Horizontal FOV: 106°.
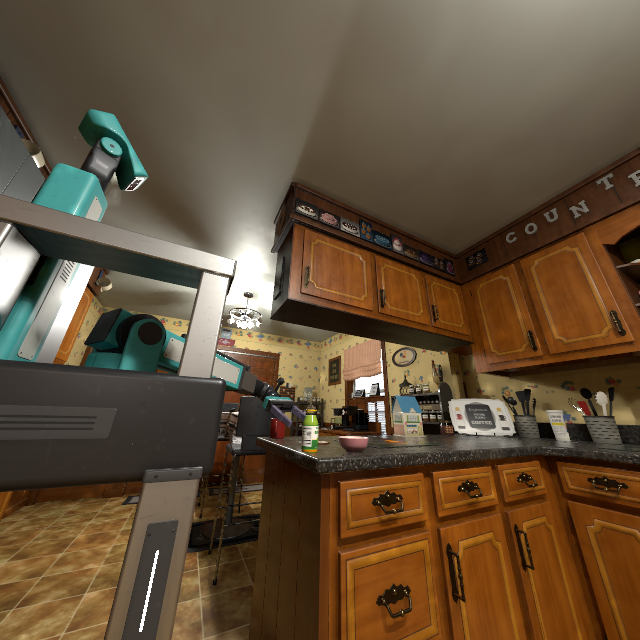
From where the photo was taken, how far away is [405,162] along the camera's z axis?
1.49m

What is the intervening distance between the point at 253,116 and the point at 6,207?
1259mm

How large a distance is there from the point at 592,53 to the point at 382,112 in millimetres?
870

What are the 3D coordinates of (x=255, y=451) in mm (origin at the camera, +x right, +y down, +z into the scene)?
(-512, 1043, 1917)

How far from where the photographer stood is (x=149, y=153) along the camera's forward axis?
58.12 inches

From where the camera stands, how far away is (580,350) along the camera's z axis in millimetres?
1454

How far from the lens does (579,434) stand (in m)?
1.66

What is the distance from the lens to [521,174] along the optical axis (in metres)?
1.54

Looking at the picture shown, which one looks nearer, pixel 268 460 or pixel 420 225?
pixel 268 460

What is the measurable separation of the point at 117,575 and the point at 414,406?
7.553ft

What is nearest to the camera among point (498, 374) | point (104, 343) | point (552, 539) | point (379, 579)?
point (104, 343)

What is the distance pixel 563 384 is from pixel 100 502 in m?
4.88

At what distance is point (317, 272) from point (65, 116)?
1.59 metres

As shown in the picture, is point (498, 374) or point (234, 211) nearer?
point (234, 211)

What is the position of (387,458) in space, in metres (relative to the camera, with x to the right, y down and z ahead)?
(0.225, 0.462, 0.806)

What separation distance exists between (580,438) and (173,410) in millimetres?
2465

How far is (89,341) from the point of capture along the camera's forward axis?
0.59m

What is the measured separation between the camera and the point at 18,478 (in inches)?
12.61

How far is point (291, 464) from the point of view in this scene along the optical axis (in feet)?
3.09

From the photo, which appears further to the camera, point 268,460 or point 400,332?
point 400,332

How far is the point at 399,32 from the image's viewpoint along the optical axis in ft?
3.24

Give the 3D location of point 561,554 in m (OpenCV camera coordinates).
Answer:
(1.082, 1.050, 1.082)

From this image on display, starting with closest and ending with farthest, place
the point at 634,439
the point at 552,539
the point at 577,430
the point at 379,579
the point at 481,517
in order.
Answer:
the point at 379,579
the point at 481,517
the point at 552,539
the point at 634,439
the point at 577,430
